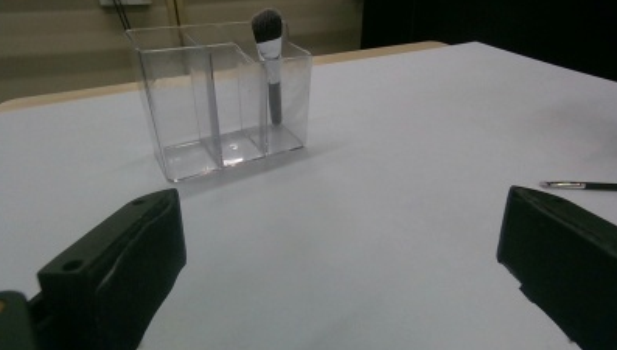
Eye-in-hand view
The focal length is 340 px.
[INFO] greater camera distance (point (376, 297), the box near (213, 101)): The box near (213, 101)
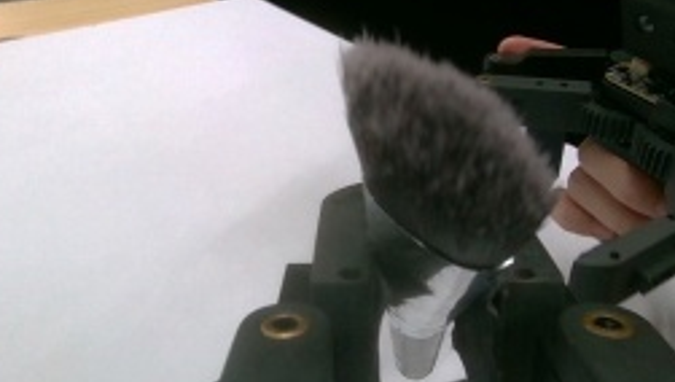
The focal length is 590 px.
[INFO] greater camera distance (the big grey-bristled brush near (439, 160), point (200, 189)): Point (200, 189)
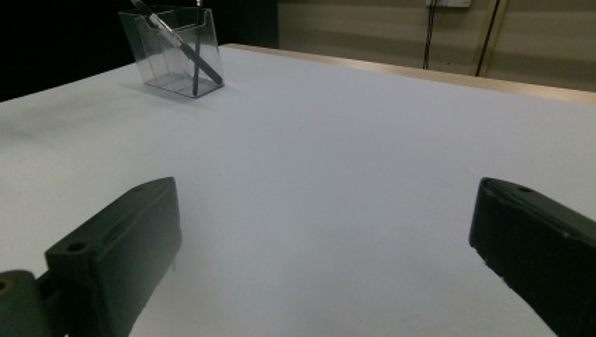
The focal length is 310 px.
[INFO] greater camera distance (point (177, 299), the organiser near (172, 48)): The organiser near (172, 48)
